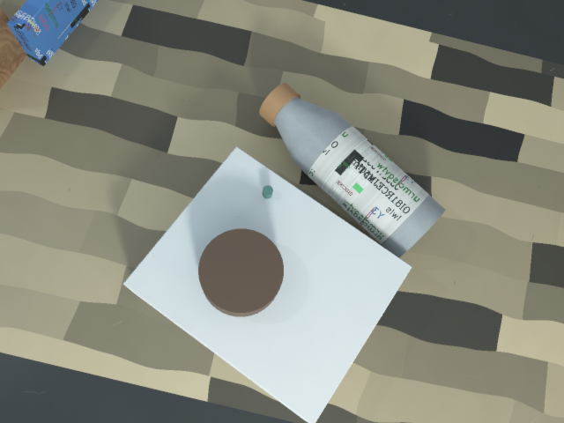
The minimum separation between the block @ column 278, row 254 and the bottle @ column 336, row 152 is 0.007 m.
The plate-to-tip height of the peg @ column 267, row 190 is 0.007 m.
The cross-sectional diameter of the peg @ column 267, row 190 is 0.007 m.
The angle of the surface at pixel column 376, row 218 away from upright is 35°.
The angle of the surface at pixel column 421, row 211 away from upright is 87°.
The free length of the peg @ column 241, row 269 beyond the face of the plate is 0.020 m.
